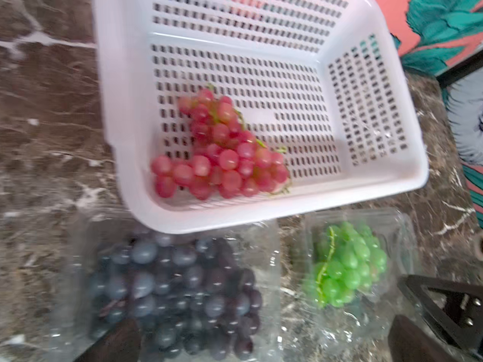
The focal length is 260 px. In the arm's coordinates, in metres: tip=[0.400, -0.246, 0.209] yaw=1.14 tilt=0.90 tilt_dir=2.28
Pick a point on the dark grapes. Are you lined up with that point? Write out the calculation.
Dark grapes: pixel (176, 290)
Spot straight below the gripper: (185, 301)
Error right in the picture ~ -0.009 m
Error up in the picture ~ 0.008 m
Picture right, in the arm's axes = (cos(yaw), sin(yaw)) = (cos(1.14), sin(1.14)) = (0.418, 0.909)
Picture up, in the arm's axes = (-sin(yaw), cos(yaw)) = (-0.909, 0.418)
Move = error right * picture right + error up * picture up = -0.009 * (0.418, 0.909) + 0.008 * (-0.909, 0.418) = (-0.011, -0.005) m
New position = tip + move = (0.400, -0.246) + (-0.011, -0.005) = (0.389, -0.251) m
Distance to move = sqrt((-0.011)**2 + (-0.005)**2) = 0.012 m
Lined up (within 0.02 m)? 0.012 < 0.02, so yes
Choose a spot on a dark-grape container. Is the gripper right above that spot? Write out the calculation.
Dark-grape container: pixel (271, 263)
Spot straight below the gripper: (185, 301)
Error right in the picture ~ 0.112 m
Error up in the picture ~ 0.031 m
Picture right, in the arm's axes = (cos(yaw), sin(yaw)) = (cos(1.14), sin(1.14)) = (0.418, 0.909)
Picture up, in the arm's axes = (-sin(yaw), cos(yaw)) = (-0.909, 0.418)
Move = error right * picture right + error up * picture up = 0.112 * (0.418, 0.909) + 0.031 * (-0.909, 0.418) = (0.019, 0.115) m
New position = tip + move = (0.400, -0.246) + (0.019, 0.115) = (0.419, -0.131) m
Distance to move = sqrt(0.019**2 + 0.115**2) = 0.117 m
Lined up (within 0.02 m)? 0.117 >= 0.02, so no
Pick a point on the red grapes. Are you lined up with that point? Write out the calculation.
Red grapes: pixel (223, 152)
Spot straight below the gripper: (185, 301)
Error right in the picture ~ 0.022 m
Error up in the picture ~ 0.122 m
Picture right, in the arm's axes = (cos(yaw), sin(yaw)) = (cos(1.14), sin(1.14)) = (0.418, 0.909)
Picture up, in the arm's axes = (-sin(yaw), cos(yaw)) = (-0.909, 0.418)
Move = error right * picture right + error up * picture up = 0.022 * (0.418, 0.909) + 0.122 * (-0.909, 0.418) = (-0.102, 0.071) m
New position = tip + move = (0.400, -0.246) + (-0.102, 0.071) = (0.298, -0.175) m
Distance to move = sqrt((-0.102)**2 + 0.071**2) = 0.124 m
Lined up (within 0.02 m)? 0.124 >= 0.02, so no
